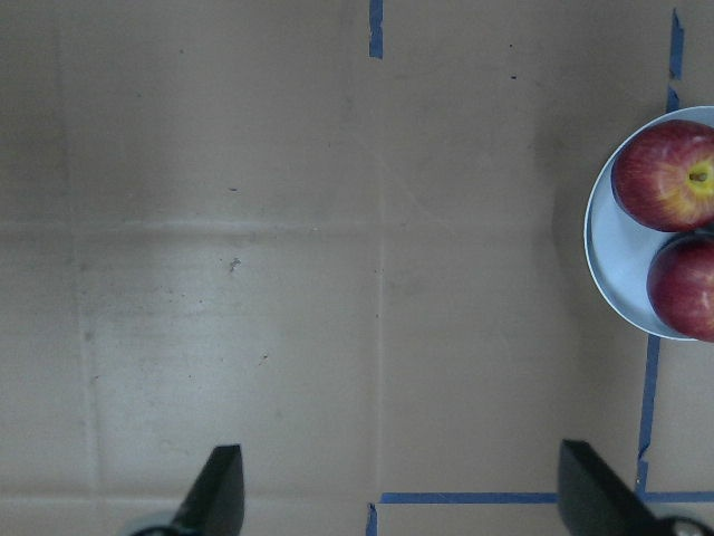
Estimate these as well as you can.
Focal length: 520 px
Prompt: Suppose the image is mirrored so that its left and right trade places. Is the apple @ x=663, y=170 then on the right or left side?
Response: Left.

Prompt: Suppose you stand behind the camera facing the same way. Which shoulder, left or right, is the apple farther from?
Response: Left.

